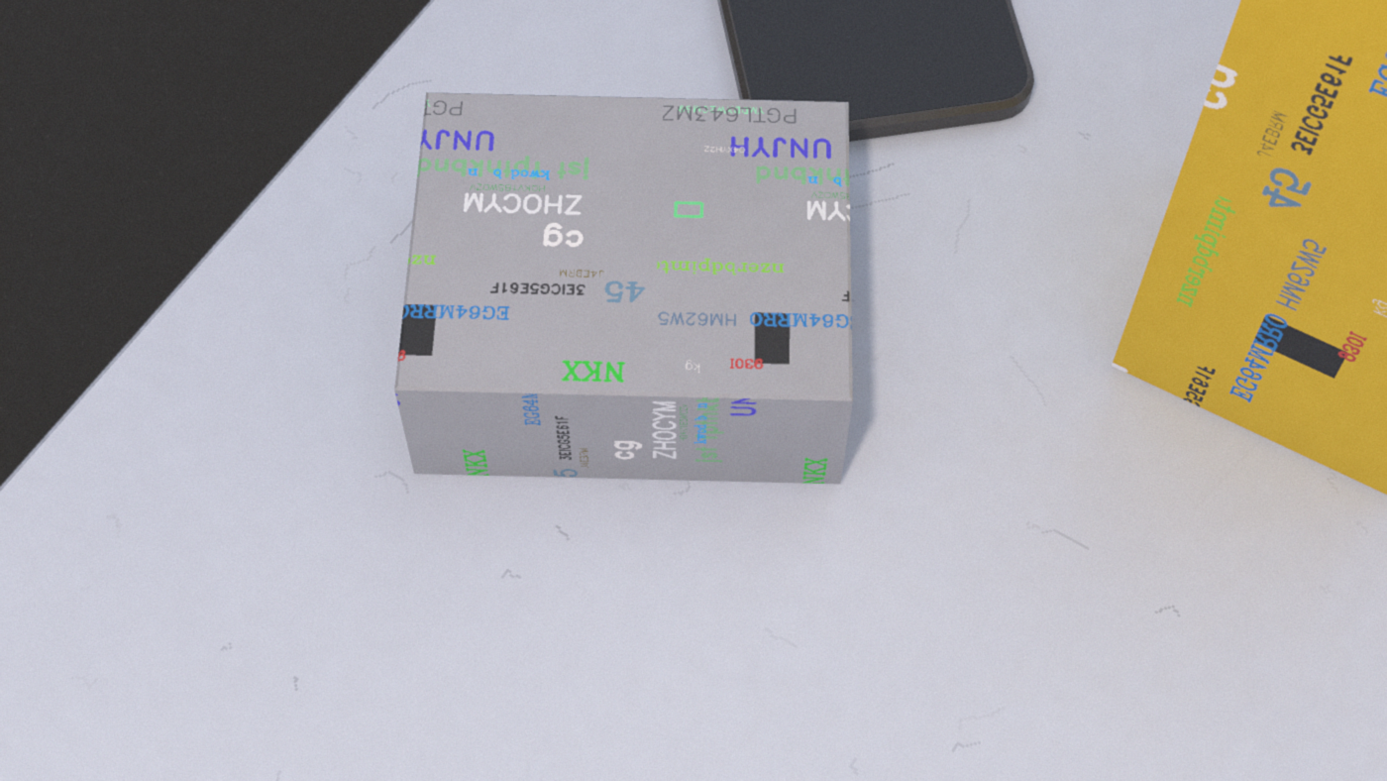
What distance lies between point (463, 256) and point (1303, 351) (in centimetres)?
19.3

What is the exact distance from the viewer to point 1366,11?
392mm

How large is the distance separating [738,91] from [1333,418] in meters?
0.18

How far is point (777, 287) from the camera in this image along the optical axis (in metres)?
0.49

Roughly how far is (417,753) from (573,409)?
0.08 m

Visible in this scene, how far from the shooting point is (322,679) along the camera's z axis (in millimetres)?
486

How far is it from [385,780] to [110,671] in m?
0.07

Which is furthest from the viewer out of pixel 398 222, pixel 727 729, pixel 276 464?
pixel 398 222

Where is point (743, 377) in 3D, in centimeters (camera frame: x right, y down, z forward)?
(1.1, -0.3, 47.7)

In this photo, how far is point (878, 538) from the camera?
505 millimetres

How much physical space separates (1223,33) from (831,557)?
0.631ft

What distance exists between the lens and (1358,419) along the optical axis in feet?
1.61

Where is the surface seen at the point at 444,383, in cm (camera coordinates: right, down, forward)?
(-5.6, -0.2, 47.6)

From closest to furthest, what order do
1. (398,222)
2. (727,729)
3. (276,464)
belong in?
(727,729) < (276,464) < (398,222)

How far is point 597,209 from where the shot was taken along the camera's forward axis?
0.50m

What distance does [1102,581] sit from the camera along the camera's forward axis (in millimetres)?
500

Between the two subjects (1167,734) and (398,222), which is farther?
(398,222)

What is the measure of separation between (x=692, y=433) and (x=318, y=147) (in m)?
0.14

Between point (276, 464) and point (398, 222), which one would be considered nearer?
point (276, 464)

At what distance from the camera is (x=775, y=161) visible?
1.660ft

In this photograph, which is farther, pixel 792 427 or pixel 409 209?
pixel 409 209

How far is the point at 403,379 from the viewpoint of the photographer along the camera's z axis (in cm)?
47.6

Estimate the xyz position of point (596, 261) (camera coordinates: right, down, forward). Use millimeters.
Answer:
(-22, -30, 492)
